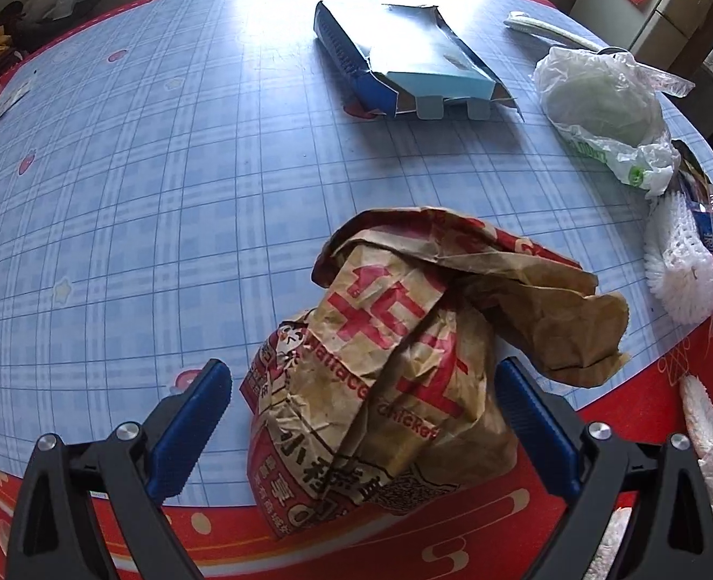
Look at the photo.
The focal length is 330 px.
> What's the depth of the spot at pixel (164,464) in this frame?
About 65 mm from the camera.
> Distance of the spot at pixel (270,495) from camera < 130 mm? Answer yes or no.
yes
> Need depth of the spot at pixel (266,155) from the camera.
Roughly 192 mm from the viewpoint.
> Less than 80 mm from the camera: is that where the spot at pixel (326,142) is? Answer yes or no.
no
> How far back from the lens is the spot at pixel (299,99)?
Looks like 211 mm.
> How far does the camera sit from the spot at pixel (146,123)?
The camera is 196 mm from the spot at pixel (146,123).
